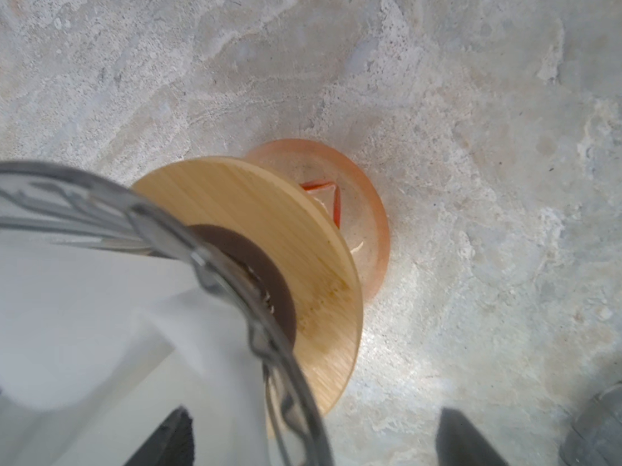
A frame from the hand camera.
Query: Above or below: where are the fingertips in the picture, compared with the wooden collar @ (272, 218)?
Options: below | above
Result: below
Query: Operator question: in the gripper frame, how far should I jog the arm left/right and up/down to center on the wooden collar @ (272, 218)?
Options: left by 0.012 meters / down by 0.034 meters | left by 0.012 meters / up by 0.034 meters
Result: left by 0.012 meters / up by 0.034 meters
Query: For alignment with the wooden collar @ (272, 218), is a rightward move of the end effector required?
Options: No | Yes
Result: No
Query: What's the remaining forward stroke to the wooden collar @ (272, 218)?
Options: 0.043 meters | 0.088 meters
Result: 0.043 meters
